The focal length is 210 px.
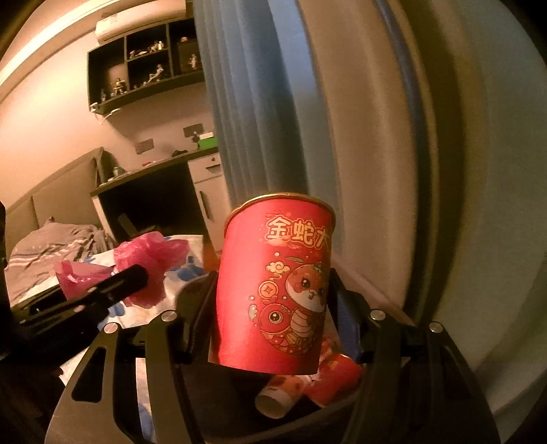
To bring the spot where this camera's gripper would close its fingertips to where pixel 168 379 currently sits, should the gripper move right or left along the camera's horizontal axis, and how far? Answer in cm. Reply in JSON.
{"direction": "left", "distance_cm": 3.0}

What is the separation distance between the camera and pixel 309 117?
16.57 inches

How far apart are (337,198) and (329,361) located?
1.037 ft

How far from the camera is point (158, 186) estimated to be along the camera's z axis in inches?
54.30

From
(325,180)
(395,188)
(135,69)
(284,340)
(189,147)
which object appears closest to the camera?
(284,340)

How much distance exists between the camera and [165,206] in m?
1.455

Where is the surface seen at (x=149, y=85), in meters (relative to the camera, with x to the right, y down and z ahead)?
(-0.899, -1.005, 1.096)

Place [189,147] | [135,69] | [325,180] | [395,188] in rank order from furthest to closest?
[189,147] > [135,69] > [325,180] > [395,188]

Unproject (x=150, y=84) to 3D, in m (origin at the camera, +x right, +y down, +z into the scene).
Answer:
(-0.892, -1.016, 1.095)

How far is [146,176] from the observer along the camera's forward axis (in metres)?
1.322

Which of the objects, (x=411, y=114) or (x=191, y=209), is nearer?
(x=411, y=114)

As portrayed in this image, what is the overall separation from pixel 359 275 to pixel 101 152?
190.0 cm

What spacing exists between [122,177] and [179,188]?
1.406 feet

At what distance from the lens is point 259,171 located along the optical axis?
25.41 inches

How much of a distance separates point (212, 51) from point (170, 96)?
929 mm

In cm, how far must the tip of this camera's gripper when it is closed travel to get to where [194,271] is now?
30.0

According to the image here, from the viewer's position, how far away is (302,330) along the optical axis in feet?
0.245

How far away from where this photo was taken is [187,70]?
121.3cm

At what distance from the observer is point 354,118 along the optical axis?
0.259 meters

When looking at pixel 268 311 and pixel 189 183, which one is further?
pixel 189 183

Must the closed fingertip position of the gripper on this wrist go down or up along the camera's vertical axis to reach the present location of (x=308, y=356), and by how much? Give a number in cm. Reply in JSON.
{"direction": "down", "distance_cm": 1.8}

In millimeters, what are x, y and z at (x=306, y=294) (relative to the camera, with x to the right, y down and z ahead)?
(13, 29, 82)

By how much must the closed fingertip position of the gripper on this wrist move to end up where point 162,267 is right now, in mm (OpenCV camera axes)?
(-90, -2, 22)

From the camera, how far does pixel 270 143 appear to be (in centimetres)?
53.1

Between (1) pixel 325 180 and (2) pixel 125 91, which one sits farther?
(2) pixel 125 91

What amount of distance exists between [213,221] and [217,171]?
1.083 feet

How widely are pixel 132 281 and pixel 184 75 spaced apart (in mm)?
1651
